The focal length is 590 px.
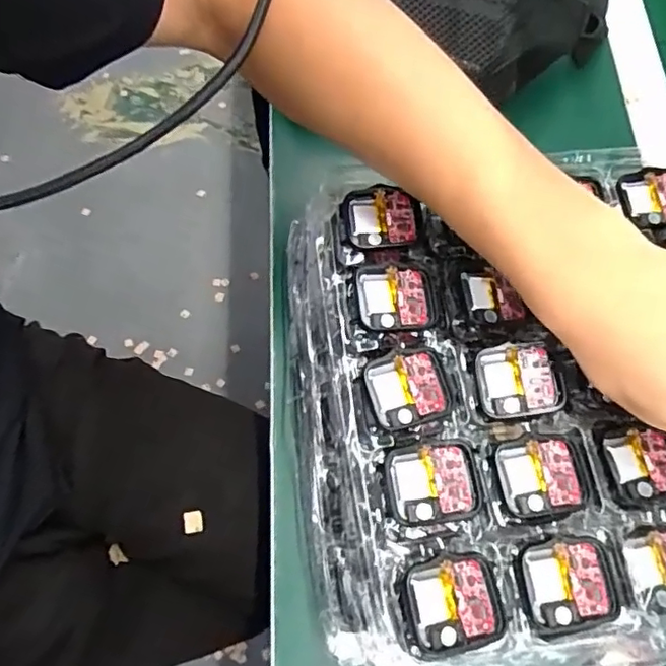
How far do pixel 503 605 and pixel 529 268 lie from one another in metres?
0.15

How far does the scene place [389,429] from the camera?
289 millimetres

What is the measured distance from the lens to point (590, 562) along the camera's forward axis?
0.899ft

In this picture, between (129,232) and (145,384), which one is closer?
(145,384)

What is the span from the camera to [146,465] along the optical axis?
464 millimetres

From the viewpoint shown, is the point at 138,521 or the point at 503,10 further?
the point at 138,521

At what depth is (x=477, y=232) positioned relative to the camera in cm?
27.3

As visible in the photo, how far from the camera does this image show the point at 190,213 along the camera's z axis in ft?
4.10

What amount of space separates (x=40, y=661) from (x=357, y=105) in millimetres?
464

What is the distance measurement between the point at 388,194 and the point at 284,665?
0.916 feet

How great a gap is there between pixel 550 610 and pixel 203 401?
348 mm

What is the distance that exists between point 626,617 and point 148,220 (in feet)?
3.82

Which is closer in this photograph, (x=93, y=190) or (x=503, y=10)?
(x=503, y=10)

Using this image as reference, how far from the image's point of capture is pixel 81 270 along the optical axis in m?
1.20

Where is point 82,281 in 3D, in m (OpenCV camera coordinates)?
(-0.505, -0.103, 1.187)

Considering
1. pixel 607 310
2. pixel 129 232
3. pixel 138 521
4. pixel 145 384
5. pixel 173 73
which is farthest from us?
pixel 173 73

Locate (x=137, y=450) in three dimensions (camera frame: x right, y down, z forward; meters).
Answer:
(-0.156, 0.093, 0.468)

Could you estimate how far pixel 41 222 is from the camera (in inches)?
47.83

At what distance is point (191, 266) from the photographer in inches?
47.85

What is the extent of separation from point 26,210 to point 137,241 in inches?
9.19

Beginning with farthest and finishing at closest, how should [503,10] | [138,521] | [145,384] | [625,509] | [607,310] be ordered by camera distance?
[145,384] → [138,521] → [503,10] → [625,509] → [607,310]

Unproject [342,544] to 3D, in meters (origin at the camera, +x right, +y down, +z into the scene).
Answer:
(0.005, 0.113, 0.315)

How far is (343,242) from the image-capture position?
0.33 metres
